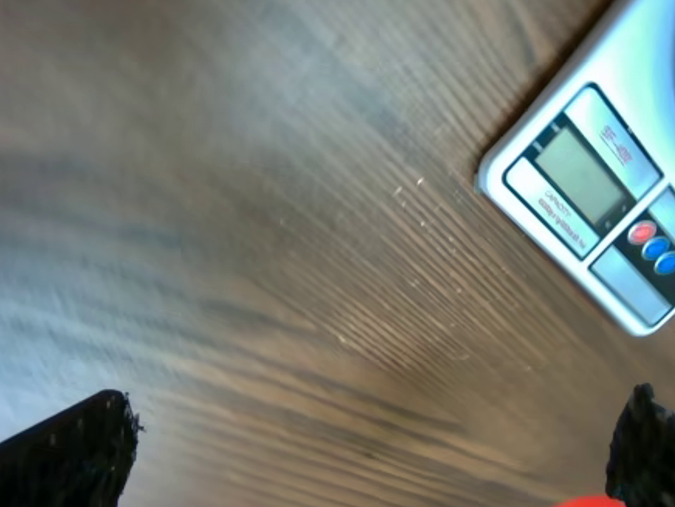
- Suppose the round blue TARE button near (669, 262) gets flicked horizontally so it crosses the whole picture before leaving. Does it go right or left?
[1] left
[2] right
- 1
- If a hook dragged the white scale near (618, 174) horizontally until it lined up with the picture's centre, would it move left or right?
[1] right
[2] left
- 2
